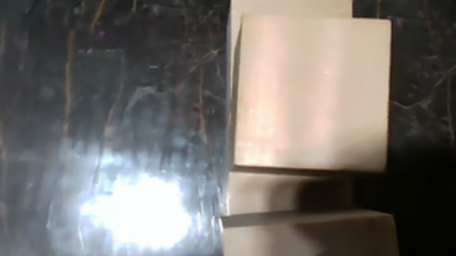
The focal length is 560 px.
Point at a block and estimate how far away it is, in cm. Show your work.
Position in the image: (315, 61)
Opposite edges: (236, 89), (386, 96)
Size in the image = sqrt((386 - 236)^2 + (96 - 89)^2) = 150 px
Physical size ≈ 5.8 cm
Depth = focal length * physical size / size in the image = 560 * 5.8 / 150 = 21.7 cm
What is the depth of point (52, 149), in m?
0.330
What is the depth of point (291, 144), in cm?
21.6
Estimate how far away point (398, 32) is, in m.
0.338
